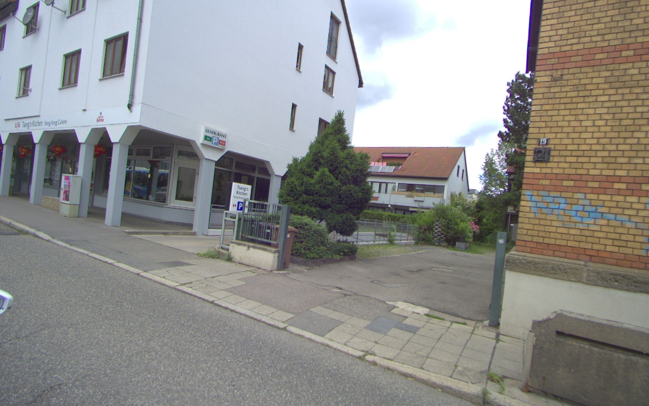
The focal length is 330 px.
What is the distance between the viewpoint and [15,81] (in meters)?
15.8

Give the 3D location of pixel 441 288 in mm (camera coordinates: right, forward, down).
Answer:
(2536, 7333, 1617)

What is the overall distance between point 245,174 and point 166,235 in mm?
5457

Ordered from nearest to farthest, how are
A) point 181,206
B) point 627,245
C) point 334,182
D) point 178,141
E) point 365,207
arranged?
1. point 627,245
2. point 334,182
3. point 365,207
4. point 178,141
5. point 181,206

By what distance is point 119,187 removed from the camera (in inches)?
421

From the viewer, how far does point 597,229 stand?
4.30 m

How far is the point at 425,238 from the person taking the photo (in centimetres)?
2115

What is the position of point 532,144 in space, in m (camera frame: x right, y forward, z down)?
(2.91, 4.69, -0.92)

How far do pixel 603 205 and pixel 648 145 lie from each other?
82cm

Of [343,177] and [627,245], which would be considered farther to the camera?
[343,177]

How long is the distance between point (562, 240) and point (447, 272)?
5.60 meters

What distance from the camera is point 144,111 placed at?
395 inches

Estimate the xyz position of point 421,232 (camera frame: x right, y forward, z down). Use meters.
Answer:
(6.12, 21.42, 1.29)

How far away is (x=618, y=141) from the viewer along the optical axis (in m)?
4.23

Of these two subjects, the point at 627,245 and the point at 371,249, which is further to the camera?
the point at 371,249

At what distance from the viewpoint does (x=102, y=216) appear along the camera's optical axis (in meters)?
13.3

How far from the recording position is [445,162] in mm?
37193

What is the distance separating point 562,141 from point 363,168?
219 inches

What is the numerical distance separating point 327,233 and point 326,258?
65 cm

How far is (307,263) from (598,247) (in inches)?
221

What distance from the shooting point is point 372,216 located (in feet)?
115

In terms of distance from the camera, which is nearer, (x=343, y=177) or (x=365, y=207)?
(x=343, y=177)

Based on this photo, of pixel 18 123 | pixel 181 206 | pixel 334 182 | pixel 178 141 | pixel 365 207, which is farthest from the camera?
pixel 18 123
